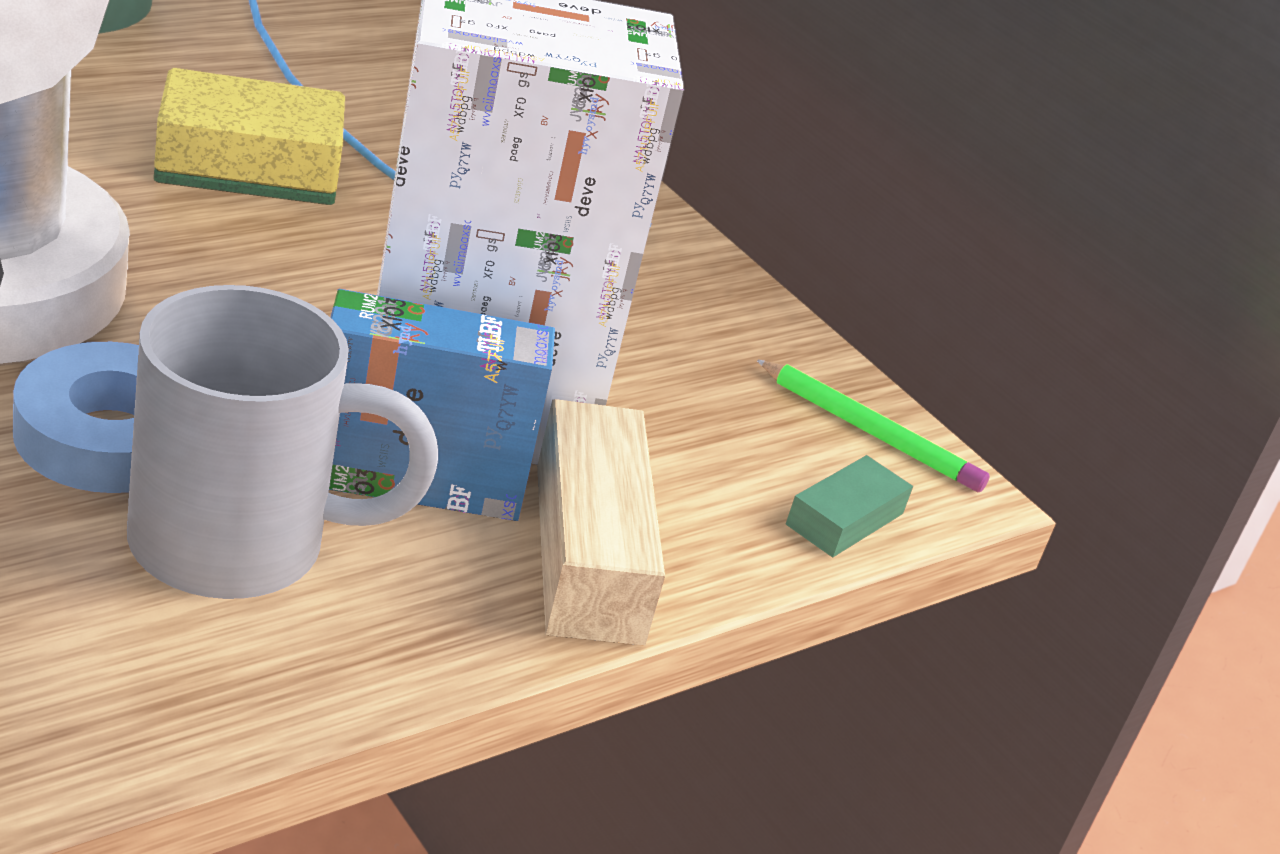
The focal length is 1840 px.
[request] What depth does the camera see the sponge at pixel (x=249, y=137) at (cm)?
[reply] 85.9 cm.
[request] Tell me the distance from the viewpoint to the point at (x=1260, y=275). Measure in cm.
[reply] 83.9 cm.
[request] Camera distance of the block at pixel (x=849, y=505) (cm)?
[reply] 75.0 cm.
